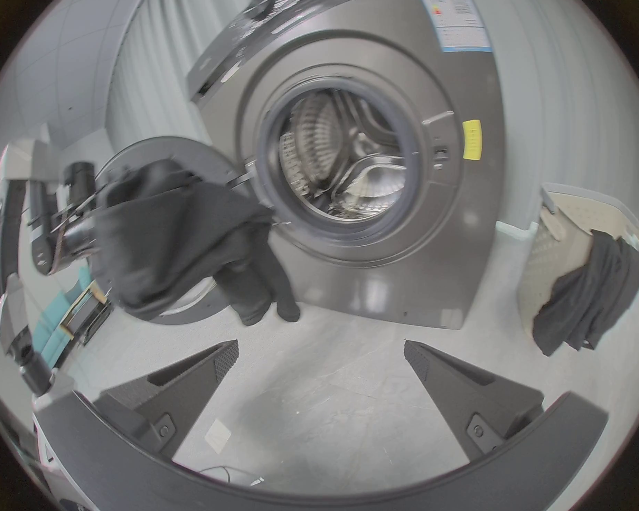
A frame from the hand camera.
Query: How far do you reckon the surface at [181, 233] is from the surface at [337, 109] in centimetres?
Result: 56.3 cm
Query: From the camera, how far is the surface at [219, 206] in centimetres?
Result: 16.3 cm
Query: In terms of distance from the camera, by what margin does the surface at [311, 200] exceed the surface at [389, 398] in centimetres?
Result: 27.4 cm
Query: Distance of the surface at [181, 233] from camera < 30 cm?
Result: yes
Query: Let me know the depth of the surface at [401, 266]. In centimetres, please.
Result: 36.0 cm
